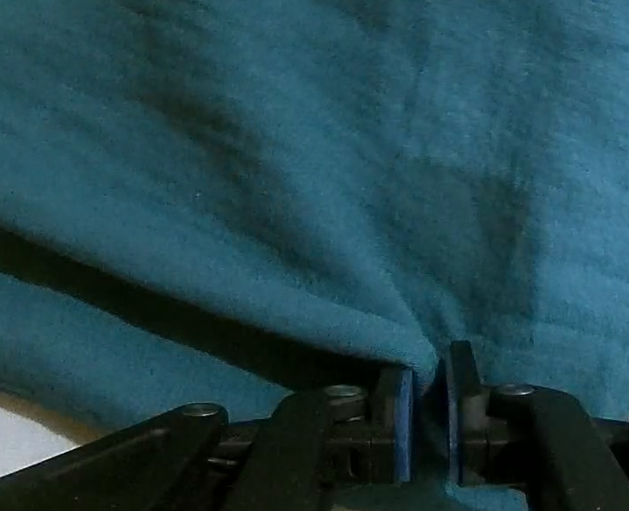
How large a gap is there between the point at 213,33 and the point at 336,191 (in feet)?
0.162

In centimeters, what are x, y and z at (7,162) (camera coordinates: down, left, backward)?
(-2.3, 8.1, -15.7)

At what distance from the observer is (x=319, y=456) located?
3.44 inches

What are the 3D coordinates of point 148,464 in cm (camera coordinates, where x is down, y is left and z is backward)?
(2.8, 2.3, -8.3)

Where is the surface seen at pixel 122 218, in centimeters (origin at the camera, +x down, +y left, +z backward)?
(-0.8, 4.5, -14.9)

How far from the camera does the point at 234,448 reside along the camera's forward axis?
9.4 cm

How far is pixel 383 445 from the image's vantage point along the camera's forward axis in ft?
0.327

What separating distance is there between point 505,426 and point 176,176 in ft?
0.303

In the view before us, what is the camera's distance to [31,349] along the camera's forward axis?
0.153 meters

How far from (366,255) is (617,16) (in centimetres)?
8.2

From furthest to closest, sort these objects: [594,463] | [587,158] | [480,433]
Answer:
[587,158]
[480,433]
[594,463]

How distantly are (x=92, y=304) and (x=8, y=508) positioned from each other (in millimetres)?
87

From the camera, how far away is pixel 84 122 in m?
0.159

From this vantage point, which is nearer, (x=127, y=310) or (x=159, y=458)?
(x=159, y=458)

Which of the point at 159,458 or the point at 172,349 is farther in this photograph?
the point at 172,349

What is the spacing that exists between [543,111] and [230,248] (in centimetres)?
7.5

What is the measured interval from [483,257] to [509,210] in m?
0.012

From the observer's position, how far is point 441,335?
13.8 cm

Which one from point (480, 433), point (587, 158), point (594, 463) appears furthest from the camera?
point (587, 158)

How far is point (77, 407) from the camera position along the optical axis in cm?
15.0

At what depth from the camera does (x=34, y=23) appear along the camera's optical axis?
6.60 inches

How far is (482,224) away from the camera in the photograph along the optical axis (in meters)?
0.137

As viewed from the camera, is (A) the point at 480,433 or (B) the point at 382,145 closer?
(A) the point at 480,433
